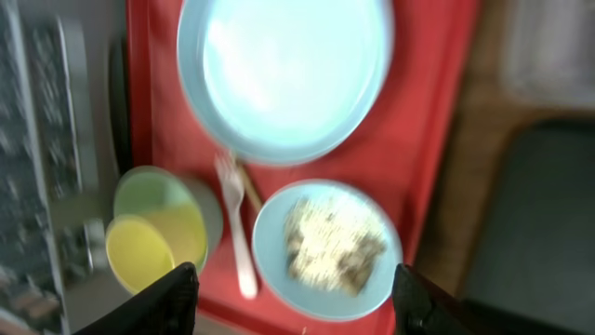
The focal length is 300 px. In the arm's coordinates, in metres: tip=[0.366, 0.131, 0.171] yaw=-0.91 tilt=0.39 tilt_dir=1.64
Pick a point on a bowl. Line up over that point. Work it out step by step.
Bowl: at (327, 305)
Going straight down, the gripper lands at: (362, 166)
Error right in the picture ≈ -0.021 m
Error up in the picture ≈ -0.125 m
Picture right, in the arm's axes = (cos(yaw), sin(yaw)) = (cos(-0.91), sin(-0.91)) = (0.614, -0.790)
Picture up, in the arm's axes = (-sin(yaw), cos(yaw)) = (0.790, 0.614)
Move = error right · picture right + error up · picture up = -0.021 · (0.614, -0.790) + (-0.125) · (0.790, 0.614) = (-0.112, -0.060) m
New position = tip + move = (0.366, 0.131) + (-0.112, -0.060) = (0.254, 0.071) m
Length of the move = √((-0.112)² + (-0.060)²) = 0.127 m
Lined up already (within 0.02 m)? 0.127 ≥ 0.02, so no
